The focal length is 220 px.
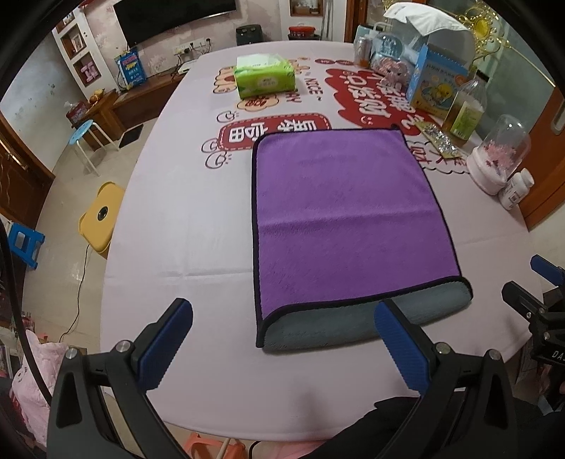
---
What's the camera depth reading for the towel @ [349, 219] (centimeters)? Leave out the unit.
28.2

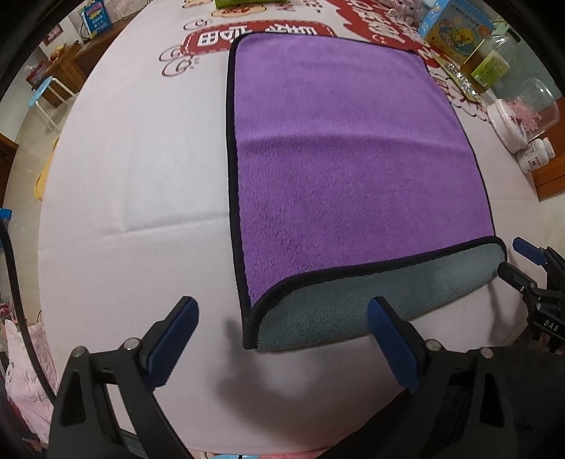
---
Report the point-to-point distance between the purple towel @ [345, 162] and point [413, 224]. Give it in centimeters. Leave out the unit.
7.7

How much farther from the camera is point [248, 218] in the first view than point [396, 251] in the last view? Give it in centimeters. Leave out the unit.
14.0

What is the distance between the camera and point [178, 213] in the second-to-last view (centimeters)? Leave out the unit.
30.7

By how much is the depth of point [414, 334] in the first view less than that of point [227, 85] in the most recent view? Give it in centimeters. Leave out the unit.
9.4

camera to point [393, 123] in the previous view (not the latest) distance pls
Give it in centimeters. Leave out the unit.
36.7

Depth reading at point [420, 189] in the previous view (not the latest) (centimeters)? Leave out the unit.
29.7

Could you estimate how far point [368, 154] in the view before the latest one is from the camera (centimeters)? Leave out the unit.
32.8

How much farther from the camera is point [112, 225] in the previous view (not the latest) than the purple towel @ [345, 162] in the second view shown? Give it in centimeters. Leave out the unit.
51.0

